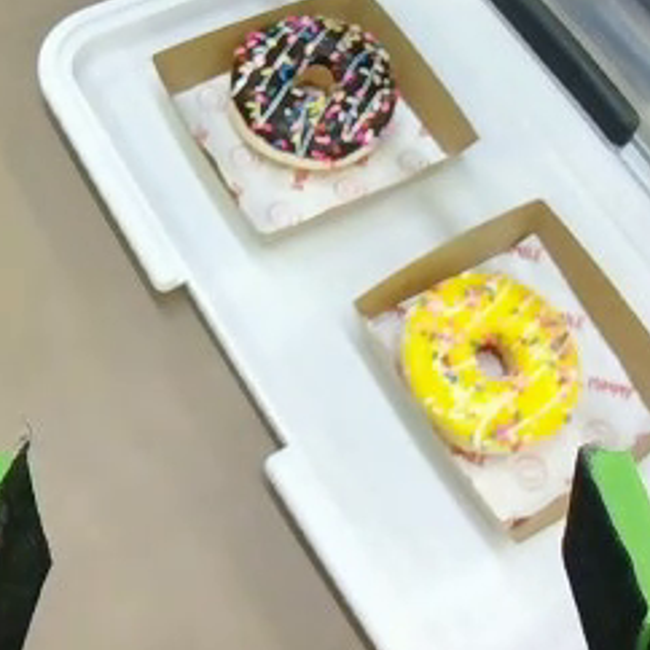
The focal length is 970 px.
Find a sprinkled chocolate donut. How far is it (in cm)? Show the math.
Position in the image: (315, 87)
Edges: (232, 92), (396, 92)
Size in pixels = 396 − 232 = 164 px
Actual size ≈ 9.0 cm
Depth = focal length × actual size / size in pixels = 970 × 9.0 / 164 = 53.2 cm
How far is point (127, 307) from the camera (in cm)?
49.1
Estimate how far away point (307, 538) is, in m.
0.444
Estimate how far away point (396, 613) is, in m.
0.411
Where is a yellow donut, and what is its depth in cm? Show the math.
Position in the image: (506, 404)
Edges: (451, 280), (532, 441)
Size in pixels = √((532 − 451)² + (441 − 280)²) = 180 px
Actual size ≈ 8.9 cm
Depth = focal length × actual size / size in pixels = 970 × 8.9 / 180 = 48.0 cm
